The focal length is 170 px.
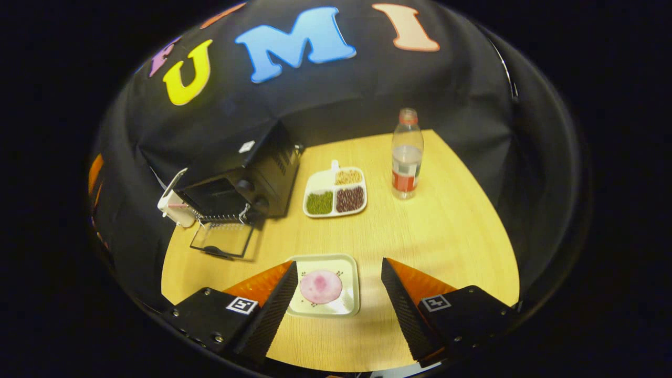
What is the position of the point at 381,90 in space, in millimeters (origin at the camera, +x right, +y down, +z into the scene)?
(138, -357, 416)

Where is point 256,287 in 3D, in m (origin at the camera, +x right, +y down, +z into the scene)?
(-0.056, 0.074, 0.088)

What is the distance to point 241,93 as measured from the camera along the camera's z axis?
0.395m

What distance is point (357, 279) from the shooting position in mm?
258

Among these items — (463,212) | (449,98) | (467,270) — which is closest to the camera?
(467,270)

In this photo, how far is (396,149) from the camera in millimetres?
270

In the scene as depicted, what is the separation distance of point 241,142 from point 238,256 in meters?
0.328

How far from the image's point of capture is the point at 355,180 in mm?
428

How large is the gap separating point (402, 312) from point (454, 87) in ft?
2.200

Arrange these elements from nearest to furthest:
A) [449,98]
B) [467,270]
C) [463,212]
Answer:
1. [467,270]
2. [463,212]
3. [449,98]

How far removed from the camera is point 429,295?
0.072 m

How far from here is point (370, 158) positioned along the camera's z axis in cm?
50.5

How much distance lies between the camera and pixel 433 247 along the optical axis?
27.0 cm

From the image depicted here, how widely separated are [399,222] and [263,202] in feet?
0.981

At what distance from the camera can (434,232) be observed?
29.1 centimetres

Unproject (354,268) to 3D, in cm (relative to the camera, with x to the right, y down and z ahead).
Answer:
(3.1, 15.6, 27.7)

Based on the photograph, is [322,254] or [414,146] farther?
[322,254]

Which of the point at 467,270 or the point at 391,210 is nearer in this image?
the point at 467,270

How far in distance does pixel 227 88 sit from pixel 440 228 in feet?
2.494

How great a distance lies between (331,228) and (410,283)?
27.4 cm

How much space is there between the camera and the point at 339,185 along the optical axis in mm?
426

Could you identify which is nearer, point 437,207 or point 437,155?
point 437,207

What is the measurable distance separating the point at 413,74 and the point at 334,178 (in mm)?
454
